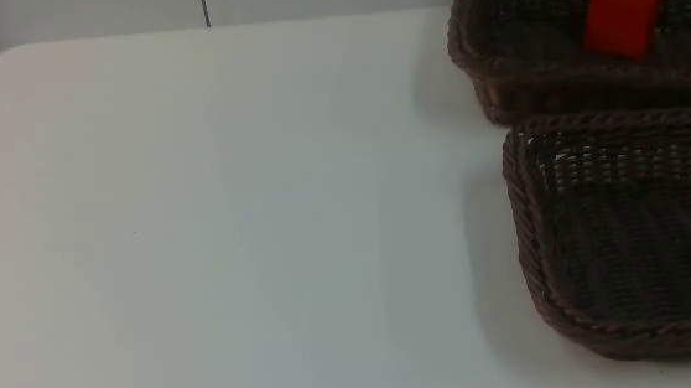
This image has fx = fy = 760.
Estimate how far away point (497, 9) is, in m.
0.685
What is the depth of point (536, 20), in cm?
68.3
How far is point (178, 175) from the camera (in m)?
0.606
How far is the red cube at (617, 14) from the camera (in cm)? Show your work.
True size ≈ 5.3 cm
Opposite edges: (589, 9), (656, 23)
Size in pixels = √((656 - 589)² + (23 - 9)²) = 68 px
Distance = focal length × true size / size in pixels = 760 × 5.3 / 68 = 59.2 cm
